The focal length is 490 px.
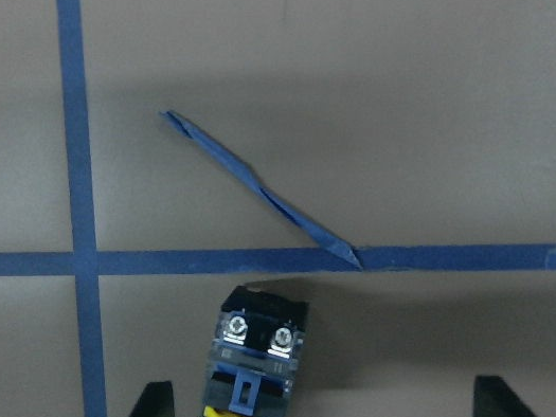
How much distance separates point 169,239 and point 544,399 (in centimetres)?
15.8

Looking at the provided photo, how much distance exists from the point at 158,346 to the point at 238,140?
91mm

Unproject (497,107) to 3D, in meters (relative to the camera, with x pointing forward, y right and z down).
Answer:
(0.181, 0.081, -0.037)

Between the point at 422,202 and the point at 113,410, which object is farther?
the point at 113,410

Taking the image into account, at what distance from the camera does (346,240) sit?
0.190m

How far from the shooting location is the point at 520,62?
7.04 inches

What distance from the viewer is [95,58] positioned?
0.645 ft

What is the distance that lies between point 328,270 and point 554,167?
0.300ft

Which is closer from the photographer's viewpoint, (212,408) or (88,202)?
(212,408)

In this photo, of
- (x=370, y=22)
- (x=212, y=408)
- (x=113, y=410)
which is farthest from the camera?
(x=113, y=410)

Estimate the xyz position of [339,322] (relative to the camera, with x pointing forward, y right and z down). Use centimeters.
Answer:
(19.3, 2.4, 4.5)

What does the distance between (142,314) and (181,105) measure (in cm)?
8.7

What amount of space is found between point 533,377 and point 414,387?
0.145 ft

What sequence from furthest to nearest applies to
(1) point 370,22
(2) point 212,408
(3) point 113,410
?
1. (3) point 113,410
2. (1) point 370,22
3. (2) point 212,408

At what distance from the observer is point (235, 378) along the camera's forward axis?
164 millimetres

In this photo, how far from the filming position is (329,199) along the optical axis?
0.623 ft

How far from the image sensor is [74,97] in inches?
7.82

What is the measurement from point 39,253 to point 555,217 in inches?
8.03

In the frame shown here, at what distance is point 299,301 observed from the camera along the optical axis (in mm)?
194

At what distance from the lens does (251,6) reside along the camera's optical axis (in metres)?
0.188

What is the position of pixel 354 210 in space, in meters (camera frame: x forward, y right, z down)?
(0.189, 0.029, 0.001)

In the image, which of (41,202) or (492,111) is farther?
(41,202)

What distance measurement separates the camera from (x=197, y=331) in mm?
200
